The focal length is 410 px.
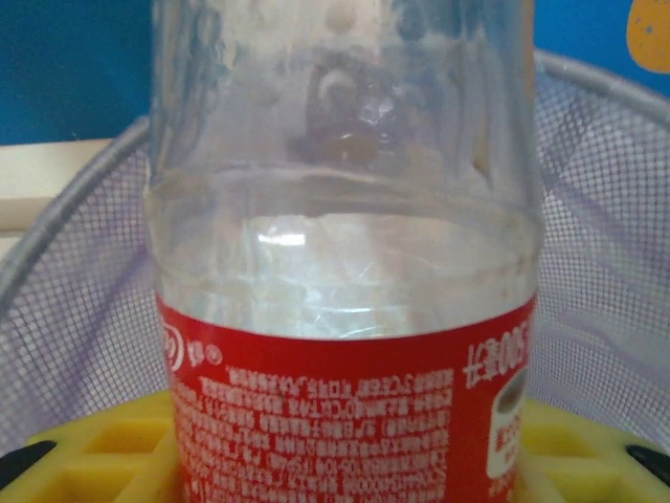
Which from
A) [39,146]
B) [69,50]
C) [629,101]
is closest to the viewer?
[629,101]

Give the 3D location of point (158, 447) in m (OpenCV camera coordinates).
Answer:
(-0.027, 0.030, 0.063)

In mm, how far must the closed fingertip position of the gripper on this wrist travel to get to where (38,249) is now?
122

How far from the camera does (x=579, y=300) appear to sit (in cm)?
21.2

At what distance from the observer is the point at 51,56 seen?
0.300 metres

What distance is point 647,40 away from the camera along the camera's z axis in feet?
0.898

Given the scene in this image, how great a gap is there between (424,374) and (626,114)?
153mm

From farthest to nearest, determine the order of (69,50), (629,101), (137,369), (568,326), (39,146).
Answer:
(39,146), (69,50), (568,326), (137,369), (629,101)

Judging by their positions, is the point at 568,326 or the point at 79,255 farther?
the point at 568,326

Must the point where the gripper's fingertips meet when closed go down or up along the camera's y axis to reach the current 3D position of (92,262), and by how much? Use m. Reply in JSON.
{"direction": "up", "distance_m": 0.029}

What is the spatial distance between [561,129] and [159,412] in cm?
17.5

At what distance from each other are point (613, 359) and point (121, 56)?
36.4 centimetres

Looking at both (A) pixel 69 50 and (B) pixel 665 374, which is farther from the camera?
(A) pixel 69 50

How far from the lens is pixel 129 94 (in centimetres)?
33.1

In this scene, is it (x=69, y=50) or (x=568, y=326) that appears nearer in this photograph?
(x=568, y=326)

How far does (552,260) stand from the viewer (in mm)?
216

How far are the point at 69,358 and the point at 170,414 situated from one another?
0.109m

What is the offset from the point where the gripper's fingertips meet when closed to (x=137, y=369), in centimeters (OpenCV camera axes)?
(-9.1, 2.1, 9.4)

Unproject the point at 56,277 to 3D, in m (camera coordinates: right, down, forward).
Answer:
(-0.101, 0.009, 0.149)

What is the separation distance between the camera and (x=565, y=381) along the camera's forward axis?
0.810 ft

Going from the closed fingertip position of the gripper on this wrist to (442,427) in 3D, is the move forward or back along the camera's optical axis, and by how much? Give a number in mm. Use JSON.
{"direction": "back", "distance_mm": 48}

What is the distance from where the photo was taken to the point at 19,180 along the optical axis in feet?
1.440

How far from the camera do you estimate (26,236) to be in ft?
0.468

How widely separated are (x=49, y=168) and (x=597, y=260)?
18.91 inches

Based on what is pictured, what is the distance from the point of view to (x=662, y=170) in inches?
5.70

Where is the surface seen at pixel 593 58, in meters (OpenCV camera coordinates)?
(0.183, -0.136, 0.287)

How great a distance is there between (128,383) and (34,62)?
269 millimetres
